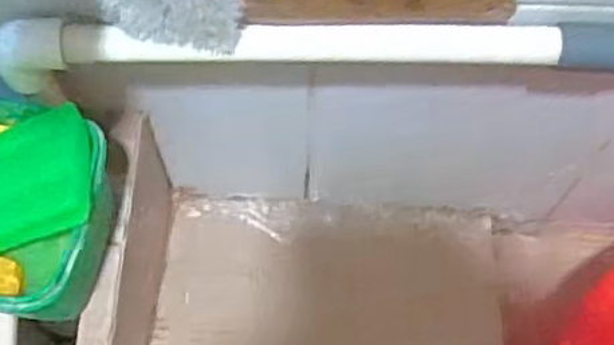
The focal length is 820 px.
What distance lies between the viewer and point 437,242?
0.66 meters

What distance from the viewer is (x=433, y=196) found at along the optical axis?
67.7 centimetres

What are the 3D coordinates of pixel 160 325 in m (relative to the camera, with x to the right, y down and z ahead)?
(-0.110, 0.115, 0.606)

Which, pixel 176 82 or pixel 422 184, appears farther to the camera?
pixel 422 184

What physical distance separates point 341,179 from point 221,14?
0.30 meters

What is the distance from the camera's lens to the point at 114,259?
0.50 m

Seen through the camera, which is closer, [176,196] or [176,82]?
[176,82]

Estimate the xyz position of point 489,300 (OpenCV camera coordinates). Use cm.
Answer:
(13.9, 9.7, 62.8)

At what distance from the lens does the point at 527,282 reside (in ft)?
2.40

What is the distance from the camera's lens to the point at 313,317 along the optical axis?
0.62 metres

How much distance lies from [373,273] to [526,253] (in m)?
0.17

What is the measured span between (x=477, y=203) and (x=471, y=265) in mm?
57

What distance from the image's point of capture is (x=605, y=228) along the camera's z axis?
71.2 centimetres

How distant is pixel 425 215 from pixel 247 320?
173mm

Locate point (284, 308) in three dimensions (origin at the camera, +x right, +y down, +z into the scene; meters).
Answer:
(-0.017, 0.104, 0.623)

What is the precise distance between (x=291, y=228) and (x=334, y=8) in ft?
0.92

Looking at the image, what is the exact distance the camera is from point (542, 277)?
0.73 meters

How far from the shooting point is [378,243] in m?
0.66

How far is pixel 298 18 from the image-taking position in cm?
41.8

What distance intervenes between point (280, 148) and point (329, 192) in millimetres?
54
